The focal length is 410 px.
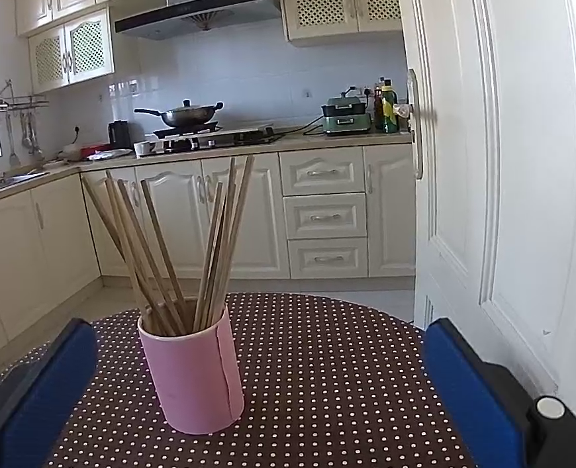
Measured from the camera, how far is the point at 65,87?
7.655ft

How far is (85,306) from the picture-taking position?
2104 mm

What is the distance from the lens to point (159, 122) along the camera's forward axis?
2.473 m

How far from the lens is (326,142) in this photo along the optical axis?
1854 millimetres

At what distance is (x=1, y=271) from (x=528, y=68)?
2010 mm

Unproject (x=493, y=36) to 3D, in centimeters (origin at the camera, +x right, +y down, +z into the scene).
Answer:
(27.4, -25.1, 44.4)

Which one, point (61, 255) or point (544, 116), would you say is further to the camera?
point (61, 255)

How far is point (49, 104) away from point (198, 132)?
4.292 ft

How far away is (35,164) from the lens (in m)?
2.390

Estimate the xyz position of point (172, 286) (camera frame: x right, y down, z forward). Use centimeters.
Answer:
(-10.7, 5.0, 37.1)

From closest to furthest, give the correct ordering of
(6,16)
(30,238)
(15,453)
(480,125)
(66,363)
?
1. (15,453)
2. (66,363)
3. (480,125)
4. (30,238)
5. (6,16)

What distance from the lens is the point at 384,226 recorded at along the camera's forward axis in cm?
193.3

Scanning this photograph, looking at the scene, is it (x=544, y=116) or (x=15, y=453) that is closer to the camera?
(x=15, y=453)

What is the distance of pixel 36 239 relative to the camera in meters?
1.798

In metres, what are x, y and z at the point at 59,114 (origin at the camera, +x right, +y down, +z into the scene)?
(-1.670, -0.867, 2.589)

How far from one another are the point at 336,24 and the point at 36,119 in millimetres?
2065

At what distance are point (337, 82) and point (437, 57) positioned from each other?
5.404 ft

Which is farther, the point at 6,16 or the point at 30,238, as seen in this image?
the point at 6,16

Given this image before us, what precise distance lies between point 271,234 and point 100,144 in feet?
4.866

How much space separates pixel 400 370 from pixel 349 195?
155.3cm

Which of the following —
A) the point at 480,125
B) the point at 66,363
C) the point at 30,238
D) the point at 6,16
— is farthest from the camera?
the point at 6,16

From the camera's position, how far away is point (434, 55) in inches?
27.73

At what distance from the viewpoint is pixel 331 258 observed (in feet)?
6.705
